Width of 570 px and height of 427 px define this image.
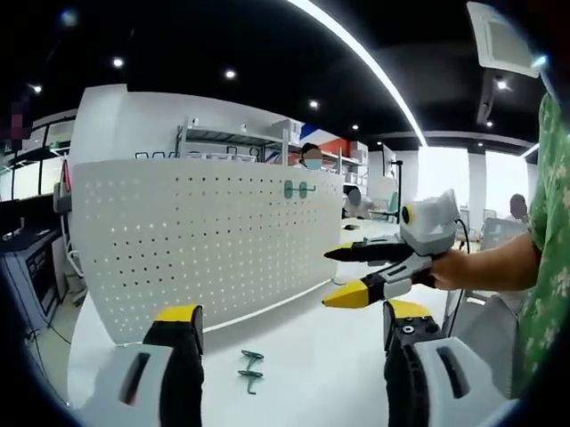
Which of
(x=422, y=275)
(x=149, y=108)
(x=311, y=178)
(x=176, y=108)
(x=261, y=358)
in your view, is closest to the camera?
(x=422, y=275)

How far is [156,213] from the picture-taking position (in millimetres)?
267

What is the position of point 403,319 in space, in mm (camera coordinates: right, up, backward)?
(61, -55, -77)

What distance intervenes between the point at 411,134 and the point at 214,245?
554.4 cm

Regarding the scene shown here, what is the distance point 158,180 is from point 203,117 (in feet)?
9.18

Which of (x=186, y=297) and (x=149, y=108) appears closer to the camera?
(x=186, y=297)

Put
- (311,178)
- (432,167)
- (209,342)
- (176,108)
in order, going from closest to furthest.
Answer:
1. (209,342)
2. (311,178)
3. (176,108)
4. (432,167)

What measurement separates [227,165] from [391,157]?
2288 millimetres

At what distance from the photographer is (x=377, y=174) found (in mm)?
5082

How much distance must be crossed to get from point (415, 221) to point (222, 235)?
0.33m

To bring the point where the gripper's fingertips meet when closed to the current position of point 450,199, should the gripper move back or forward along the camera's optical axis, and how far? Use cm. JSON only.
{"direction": "forward", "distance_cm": 3.0}

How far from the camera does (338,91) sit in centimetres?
273.5

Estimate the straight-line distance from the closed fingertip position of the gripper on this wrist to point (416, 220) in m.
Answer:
0.16

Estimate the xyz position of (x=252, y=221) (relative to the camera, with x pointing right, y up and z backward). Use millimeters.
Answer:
(-80, -9, -402)

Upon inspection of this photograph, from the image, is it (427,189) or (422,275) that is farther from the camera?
(427,189)

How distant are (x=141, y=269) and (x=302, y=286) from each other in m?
0.44

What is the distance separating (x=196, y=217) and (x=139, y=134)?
2.61 m

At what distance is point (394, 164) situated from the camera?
6.386ft

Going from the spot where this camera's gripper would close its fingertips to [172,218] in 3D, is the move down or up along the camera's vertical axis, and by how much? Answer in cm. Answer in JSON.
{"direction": "up", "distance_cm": 5.0}

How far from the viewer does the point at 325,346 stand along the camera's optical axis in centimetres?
32.5

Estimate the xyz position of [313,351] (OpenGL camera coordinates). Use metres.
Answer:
(0.048, -0.273, -0.311)

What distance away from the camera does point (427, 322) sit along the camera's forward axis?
0.219 ft

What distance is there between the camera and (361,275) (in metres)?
0.67

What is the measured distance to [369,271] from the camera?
2.316ft

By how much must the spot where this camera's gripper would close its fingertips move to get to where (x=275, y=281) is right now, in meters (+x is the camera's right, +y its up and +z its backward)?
(-0.033, -0.115, -0.346)

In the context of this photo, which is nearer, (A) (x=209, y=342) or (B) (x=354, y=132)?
(A) (x=209, y=342)

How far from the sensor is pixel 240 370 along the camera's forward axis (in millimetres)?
238
